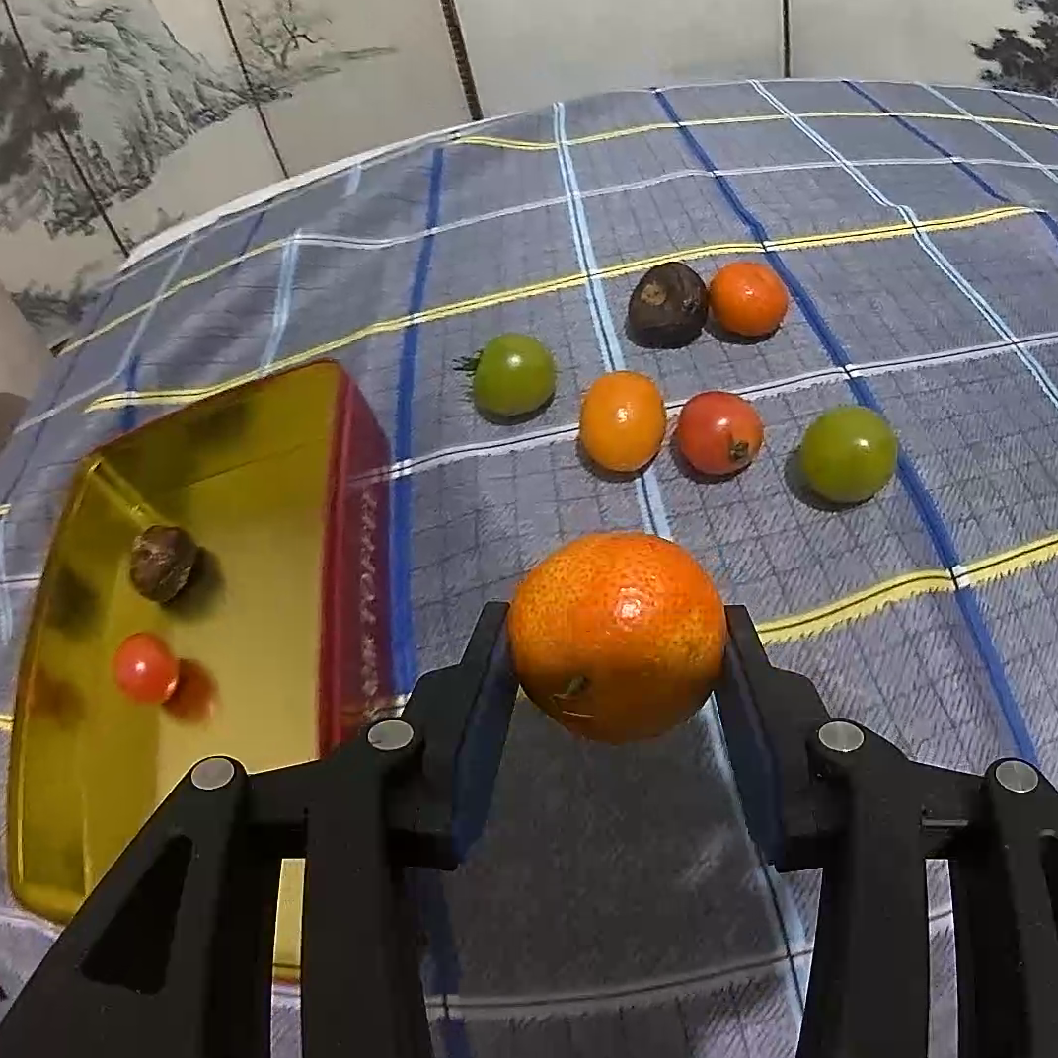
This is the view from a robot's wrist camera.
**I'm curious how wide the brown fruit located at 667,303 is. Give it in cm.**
Approximately 3.8 cm.

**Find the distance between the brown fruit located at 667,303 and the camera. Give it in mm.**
Approximately 272 mm.

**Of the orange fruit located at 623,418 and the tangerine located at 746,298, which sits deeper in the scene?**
The tangerine.

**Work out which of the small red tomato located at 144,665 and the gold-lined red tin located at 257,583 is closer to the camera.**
The small red tomato.

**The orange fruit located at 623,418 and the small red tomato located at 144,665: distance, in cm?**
Approximately 22.2 cm.

